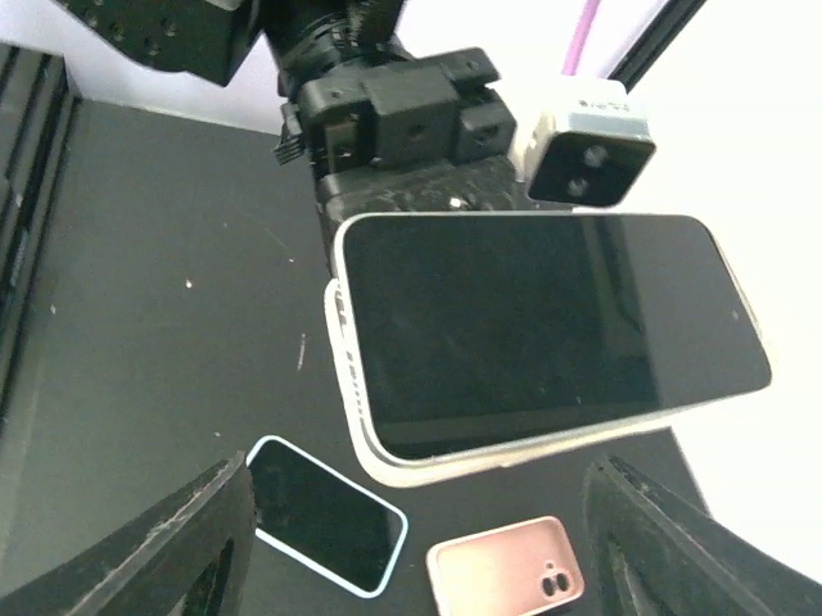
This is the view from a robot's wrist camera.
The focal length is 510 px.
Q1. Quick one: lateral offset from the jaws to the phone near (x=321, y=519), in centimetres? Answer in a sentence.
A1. The lateral move that lines the hand up with the phone near (x=321, y=519) is 7.7 cm to the left.

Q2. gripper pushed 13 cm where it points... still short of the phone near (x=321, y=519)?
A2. yes

